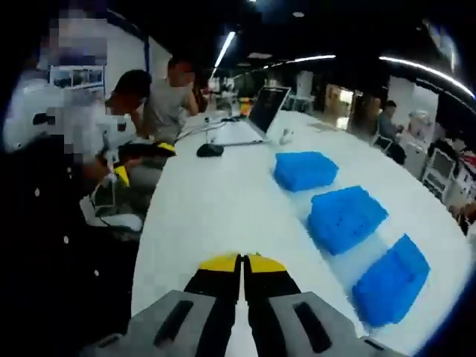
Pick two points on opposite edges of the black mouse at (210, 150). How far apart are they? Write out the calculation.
Real span ≈ 9.4 cm
Opposite edges: (197, 150), (223, 150)
Span in the image = 223 − 197 = 26 px
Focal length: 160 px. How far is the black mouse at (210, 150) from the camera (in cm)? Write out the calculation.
Depth = focal length × real span / span in the image = 160 × 9.4 / 26 = 57.8 cm
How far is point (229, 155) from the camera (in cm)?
55.5
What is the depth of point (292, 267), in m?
0.216
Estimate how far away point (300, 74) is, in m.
3.730
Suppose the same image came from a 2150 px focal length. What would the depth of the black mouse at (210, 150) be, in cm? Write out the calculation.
Depth = focal length × real span / span in the image = 2150 × 9.4 / 26 = 777.3 cm
